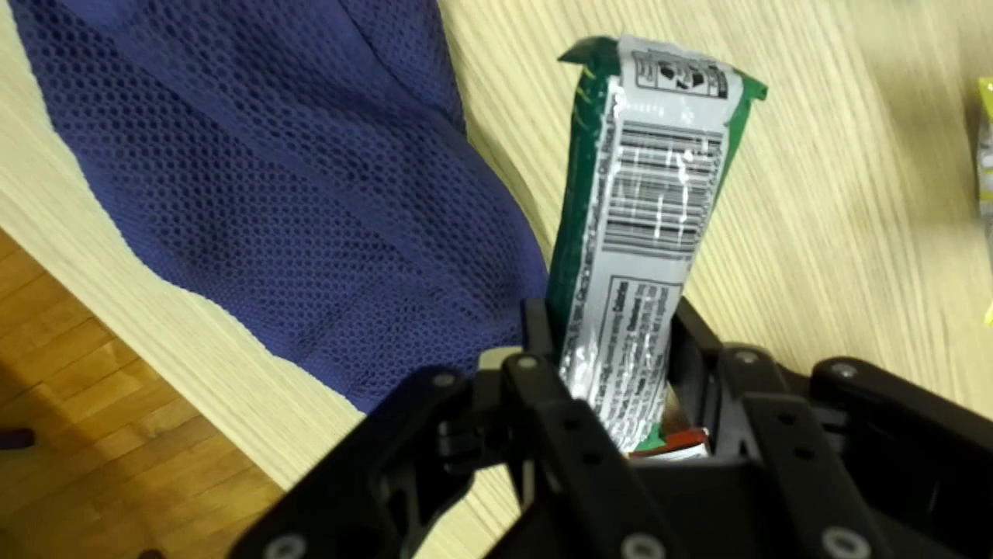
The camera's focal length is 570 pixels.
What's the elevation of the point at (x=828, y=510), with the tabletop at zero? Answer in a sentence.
It's 22.9cm up.

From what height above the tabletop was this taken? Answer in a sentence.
The camera is at 28.1cm.

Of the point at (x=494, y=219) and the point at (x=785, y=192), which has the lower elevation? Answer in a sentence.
It's the point at (x=785, y=192).

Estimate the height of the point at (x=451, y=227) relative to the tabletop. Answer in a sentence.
It's 3.5cm up.

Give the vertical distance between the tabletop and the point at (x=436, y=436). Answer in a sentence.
Its height is 19.3cm.

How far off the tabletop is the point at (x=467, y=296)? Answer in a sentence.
Its height is 4.6cm.

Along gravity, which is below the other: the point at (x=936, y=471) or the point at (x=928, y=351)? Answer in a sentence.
It's the point at (x=928, y=351).

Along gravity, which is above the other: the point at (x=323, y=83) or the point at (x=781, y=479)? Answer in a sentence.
The point at (x=781, y=479) is higher.

